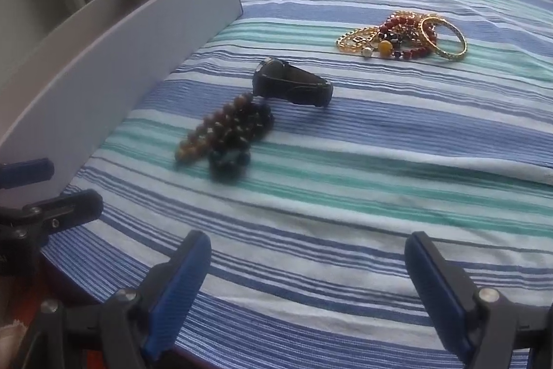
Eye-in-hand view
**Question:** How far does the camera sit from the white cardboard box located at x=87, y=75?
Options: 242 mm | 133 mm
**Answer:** 242 mm

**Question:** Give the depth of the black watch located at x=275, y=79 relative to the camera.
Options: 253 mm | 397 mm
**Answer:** 253 mm

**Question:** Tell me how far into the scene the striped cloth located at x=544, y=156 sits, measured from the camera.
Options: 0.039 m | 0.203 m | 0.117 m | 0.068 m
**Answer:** 0.203 m

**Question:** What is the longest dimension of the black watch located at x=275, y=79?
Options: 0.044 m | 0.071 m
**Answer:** 0.071 m

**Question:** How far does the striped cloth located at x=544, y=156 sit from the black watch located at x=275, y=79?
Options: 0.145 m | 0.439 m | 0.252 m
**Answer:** 0.252 m

